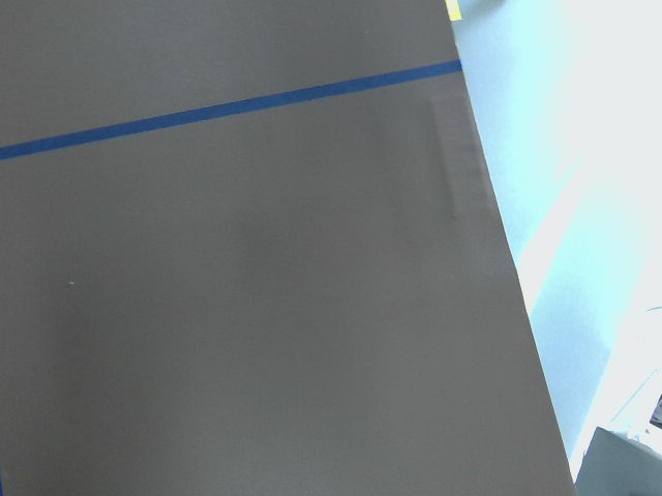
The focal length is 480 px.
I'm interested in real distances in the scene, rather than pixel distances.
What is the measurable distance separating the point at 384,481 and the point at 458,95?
0.307 meters

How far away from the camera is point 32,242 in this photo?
359 mm

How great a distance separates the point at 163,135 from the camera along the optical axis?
375 mm

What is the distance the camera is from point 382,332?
0.364m

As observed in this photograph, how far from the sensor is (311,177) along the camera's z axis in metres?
0.378

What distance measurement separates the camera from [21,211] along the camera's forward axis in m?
0.362

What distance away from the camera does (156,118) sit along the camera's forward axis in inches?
14.84

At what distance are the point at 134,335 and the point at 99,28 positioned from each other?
0.811 feet

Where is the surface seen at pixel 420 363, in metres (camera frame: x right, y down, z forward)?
(0.068, 0.089, 0.362)

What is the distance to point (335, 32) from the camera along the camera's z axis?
39.5 centimetres

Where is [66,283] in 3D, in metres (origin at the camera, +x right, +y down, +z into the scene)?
(-0.198, 0.028, 0.357)

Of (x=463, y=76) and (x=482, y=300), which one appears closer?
(x=482, y=300)

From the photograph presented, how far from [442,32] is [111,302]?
0.342 metres

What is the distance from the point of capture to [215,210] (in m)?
0.370

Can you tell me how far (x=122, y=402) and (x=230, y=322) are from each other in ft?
0.313

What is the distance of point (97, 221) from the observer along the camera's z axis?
1.194ft

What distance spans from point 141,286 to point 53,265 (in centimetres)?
6.8

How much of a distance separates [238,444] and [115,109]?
27.5 cm

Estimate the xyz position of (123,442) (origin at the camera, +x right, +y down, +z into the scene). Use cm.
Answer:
(-15.0, 14.2, 34.4)

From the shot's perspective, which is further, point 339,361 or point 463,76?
point 463,76

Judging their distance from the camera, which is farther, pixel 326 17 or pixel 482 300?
pixel 326 17
